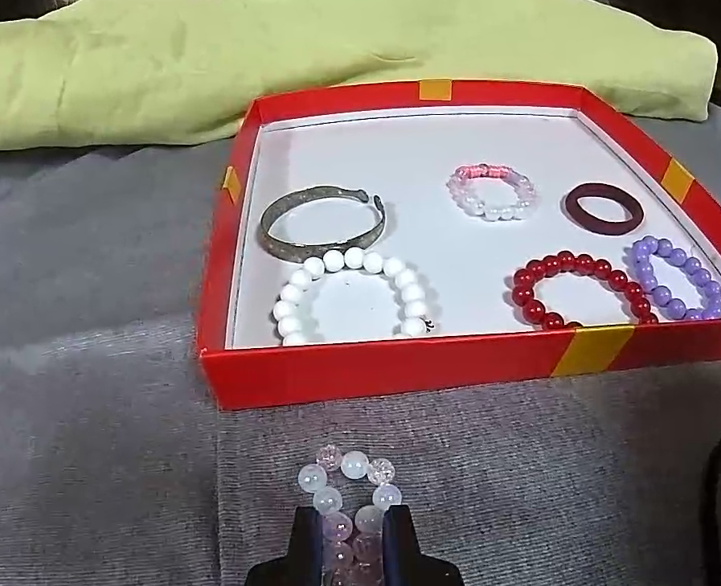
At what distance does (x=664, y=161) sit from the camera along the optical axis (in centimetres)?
26.7

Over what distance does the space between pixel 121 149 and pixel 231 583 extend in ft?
1.170

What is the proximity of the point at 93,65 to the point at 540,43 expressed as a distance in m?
0.371

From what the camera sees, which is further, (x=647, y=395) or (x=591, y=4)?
(x=591, y=4)

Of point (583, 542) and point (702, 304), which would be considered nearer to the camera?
point (583, 542)

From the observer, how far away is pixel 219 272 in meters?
0.197

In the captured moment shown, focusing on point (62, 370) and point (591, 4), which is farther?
point (591, 4)

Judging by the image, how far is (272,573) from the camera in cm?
8.5

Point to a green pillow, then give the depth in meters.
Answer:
(264, 76), 0.346 meters

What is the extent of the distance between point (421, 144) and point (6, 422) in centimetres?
28.6

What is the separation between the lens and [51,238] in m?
0.275

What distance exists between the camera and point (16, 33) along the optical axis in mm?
314

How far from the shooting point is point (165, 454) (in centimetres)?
15.7

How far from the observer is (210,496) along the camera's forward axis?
144mm

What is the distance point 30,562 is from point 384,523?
0.126m

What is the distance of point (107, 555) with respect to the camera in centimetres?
12.6

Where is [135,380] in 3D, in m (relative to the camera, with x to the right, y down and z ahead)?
(-0.091, 0.033, 0.183)

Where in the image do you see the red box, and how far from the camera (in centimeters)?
(426,372), 16.2 centimeters

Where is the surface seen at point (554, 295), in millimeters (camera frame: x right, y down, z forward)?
(83, -1, 202)
